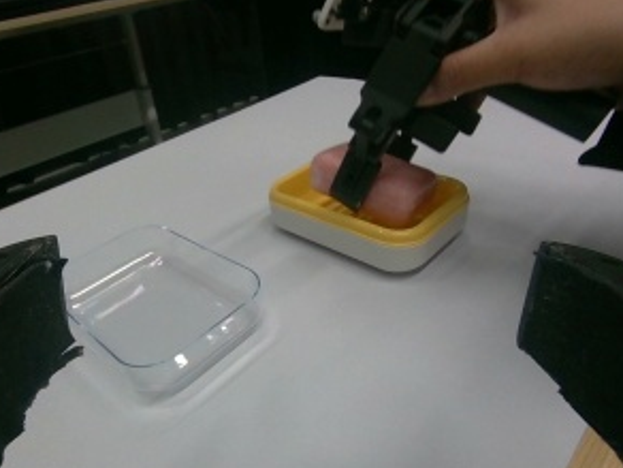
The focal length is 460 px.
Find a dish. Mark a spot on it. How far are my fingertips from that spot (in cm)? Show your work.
Where the fingertips would meet: pixel (289, 270), depth ≈ 11.4 cm
Dish: pixel (374, 240), depth ≈ 29.8 cm
Ahead = object depth − fingertip depth = 29.8 − 11.4 = 18.4 cm
Right of the fingertips ≈ 7.0 cm
Down from the fingertips ≈ -0.7 cm
Total distance = √(ahead² + right² + down²) = √(18.4² + 7.0² + (-0.7)²) = 19.7 cm
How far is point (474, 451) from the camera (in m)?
0.201
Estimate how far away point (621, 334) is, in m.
0.068
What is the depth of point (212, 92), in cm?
236.8
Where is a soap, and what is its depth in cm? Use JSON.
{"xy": [395, 186], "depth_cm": 30.0}
